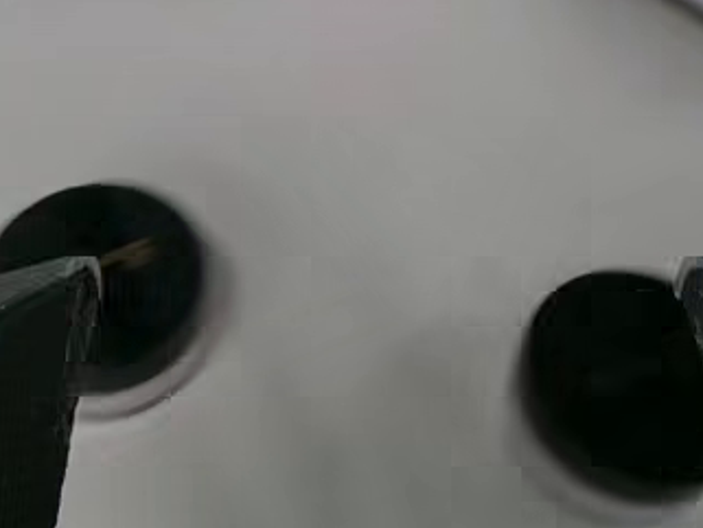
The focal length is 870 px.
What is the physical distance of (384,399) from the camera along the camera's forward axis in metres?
0.220

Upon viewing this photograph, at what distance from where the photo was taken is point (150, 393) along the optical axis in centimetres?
21.8

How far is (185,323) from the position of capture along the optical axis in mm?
207

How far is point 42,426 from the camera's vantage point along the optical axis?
81mm

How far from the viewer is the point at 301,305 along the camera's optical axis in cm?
23.8

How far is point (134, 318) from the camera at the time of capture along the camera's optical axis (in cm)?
20.5

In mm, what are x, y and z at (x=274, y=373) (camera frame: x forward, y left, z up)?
(225, 20, -28)

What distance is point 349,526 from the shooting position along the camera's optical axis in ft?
0.648

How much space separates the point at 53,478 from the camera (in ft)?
0.279

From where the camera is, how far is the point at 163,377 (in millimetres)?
221

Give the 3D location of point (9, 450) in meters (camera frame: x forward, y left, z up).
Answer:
(0.073, 0.029, -0.016)
